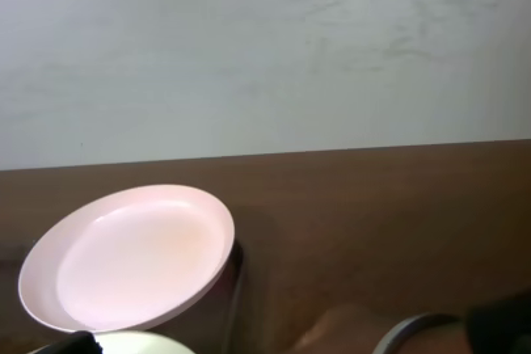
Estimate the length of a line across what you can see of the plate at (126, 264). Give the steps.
True size ~ 18.0 cm
Edges: (24, 262), (228, 254)
Size in pixels = sqrt((228 - 24)**2 + (262 - 254)**2) = 204 px
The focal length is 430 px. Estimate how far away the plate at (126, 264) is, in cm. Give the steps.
Distance from the camera = focal length * true size / size in pixels = 430 * 18.0 / 204 = 37.9 cm
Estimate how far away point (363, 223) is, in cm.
44.3
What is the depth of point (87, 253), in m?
0.400
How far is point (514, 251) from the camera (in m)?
0.385
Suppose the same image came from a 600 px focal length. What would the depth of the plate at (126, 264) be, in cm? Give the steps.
Distance from the camera = focal length * true size / size in pixels = 600 * 18.0 / 204 = 52.9 cm
